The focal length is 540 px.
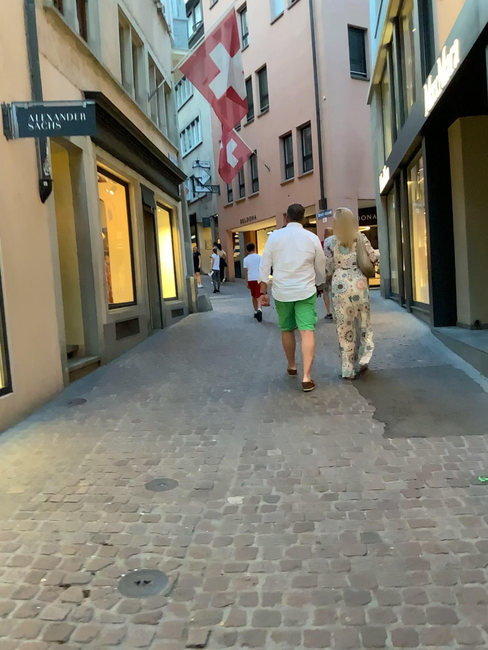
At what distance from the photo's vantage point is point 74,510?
2928mm

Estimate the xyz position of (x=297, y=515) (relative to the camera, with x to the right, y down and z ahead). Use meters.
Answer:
(0.27, 0.99, 2.71)

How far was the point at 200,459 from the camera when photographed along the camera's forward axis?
358 centimetres

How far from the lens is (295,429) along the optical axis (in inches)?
160

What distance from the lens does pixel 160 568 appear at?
2.35 m

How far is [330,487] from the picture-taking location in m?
3.00

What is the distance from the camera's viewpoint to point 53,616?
2047 mm

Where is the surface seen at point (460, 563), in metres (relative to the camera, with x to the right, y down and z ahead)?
(0.87, 0.99, 2.17)

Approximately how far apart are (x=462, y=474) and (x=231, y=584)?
4.88 ft

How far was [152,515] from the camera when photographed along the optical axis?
283 centimetres

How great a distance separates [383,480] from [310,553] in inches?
32.8

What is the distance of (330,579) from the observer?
2162 mm

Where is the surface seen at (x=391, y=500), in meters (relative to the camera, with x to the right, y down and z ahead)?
(0.76, 0.93, 2.76)

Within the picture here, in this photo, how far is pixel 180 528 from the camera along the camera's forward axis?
8.81 ft

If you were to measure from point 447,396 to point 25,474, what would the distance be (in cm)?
325

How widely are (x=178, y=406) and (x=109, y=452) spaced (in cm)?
116
